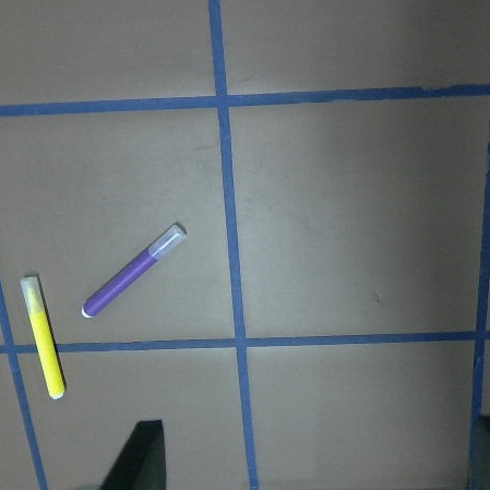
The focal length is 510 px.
| the purple pen offset from gripper (L/R) (inches; count right as positive) | -5.5 |
| fingertips to the purple pen along approach axis (inches) | 13.0 |
| wrist cam up-down from the gripper axis to the purple pen (inches; count down as positive) | -0.4 |
